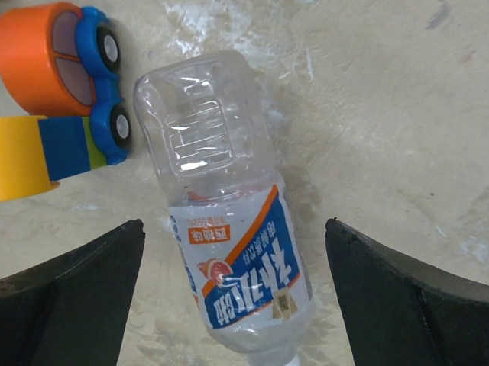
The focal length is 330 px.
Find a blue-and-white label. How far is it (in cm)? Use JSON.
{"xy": [234, 221], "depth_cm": 15.9}
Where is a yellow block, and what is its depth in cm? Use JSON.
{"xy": [5, 162], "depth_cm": 12.2}
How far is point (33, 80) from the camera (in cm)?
17.0
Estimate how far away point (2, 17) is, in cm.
17.1
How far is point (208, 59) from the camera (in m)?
0.155
